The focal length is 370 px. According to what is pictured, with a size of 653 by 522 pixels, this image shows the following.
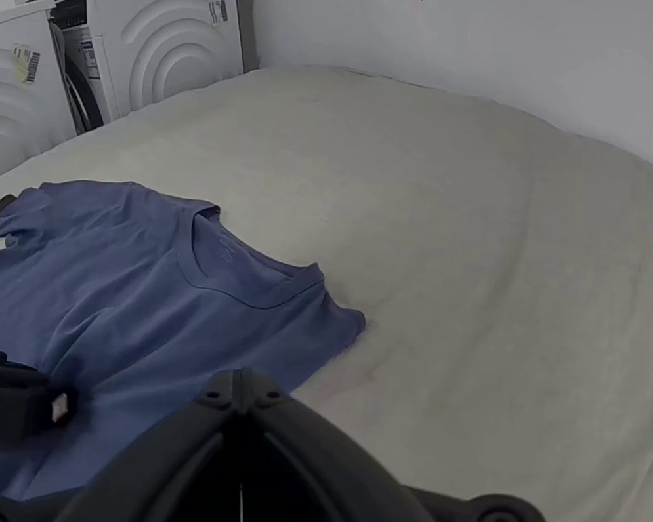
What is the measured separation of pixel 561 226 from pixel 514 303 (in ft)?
0.601

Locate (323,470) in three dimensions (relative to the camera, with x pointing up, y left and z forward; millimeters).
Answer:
(-41, -1, 67)

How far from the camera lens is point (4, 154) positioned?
0.611 metres

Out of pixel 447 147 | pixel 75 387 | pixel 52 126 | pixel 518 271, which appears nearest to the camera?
pixel 75 387

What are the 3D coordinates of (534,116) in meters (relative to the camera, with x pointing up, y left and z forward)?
(0.332, -0.533, 0.803)

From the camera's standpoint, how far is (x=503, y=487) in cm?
22.0

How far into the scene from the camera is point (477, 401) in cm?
27.2

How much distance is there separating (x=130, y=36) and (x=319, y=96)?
0.542 m

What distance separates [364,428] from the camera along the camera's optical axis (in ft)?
0.842

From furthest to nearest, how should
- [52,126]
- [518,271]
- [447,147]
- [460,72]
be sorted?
[460,72], [52,126], [447,147], [518,271]

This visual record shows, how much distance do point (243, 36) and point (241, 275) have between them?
126.1 cm

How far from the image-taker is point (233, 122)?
678 mm

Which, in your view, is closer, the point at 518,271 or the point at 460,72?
the point at 518,271

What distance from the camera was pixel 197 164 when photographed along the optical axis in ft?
1.780

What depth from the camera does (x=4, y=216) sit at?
0.413m

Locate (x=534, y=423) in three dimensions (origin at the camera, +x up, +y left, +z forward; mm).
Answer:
(-128, -169, 255)

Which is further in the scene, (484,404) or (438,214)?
(438,214)

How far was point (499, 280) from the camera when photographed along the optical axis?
1.216 feet

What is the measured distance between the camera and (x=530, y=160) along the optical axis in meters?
0.594

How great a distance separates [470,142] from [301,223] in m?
0.394

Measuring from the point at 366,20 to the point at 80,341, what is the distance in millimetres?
1127

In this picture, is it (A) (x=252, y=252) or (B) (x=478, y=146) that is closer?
(A) (x=252, y=252)

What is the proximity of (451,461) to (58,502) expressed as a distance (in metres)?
0.253
